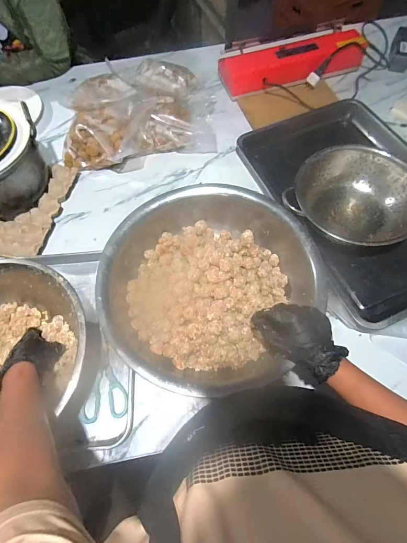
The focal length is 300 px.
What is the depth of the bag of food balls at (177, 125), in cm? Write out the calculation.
Endpoints: (136, 136), (215, 136)
Real span ≈ 22.1 cm
Apparent span = 215 - 136 = 79 px
Distance from the camera = focal length · real span / apparent span = 300 · 22.1 / 79 = 83.9 cm
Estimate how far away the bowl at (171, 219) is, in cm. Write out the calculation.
Endpoints: (95, 291), (326, 291)
Real span ≈ 45.6 cm
Apparent span = 326 - 95 = 231 px
Distance from the camera = focal length · real span / apparent span = 300 · 45.6 / 231 = 59.2 cm
